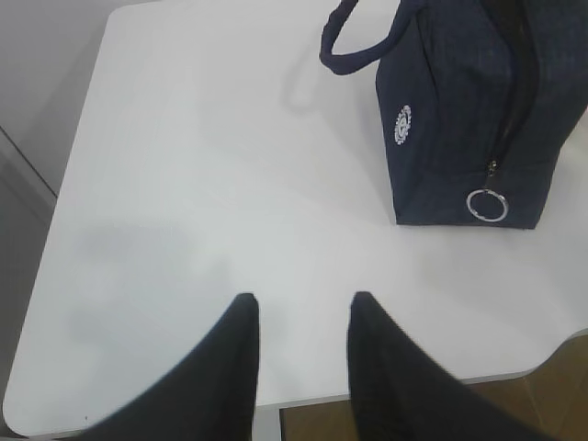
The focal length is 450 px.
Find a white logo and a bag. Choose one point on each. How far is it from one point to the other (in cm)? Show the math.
White logo: pixel (402, 121), depth ~ 38.9 cm
Bag: pixel (482, 78), depth ~ 29.0 cm
Difference in the image plane ~ 2.8 cm
Depth difference = 38.9 - 29.0 = 9.9 cm
Distance = sqrt(difference in the image plane**2 + depth difference**2) = sqrt(2.8**2 + 9.9**2) = 10.3 cm
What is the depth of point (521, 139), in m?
0.316
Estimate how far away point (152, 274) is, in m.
0.399
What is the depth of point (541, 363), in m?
0.324
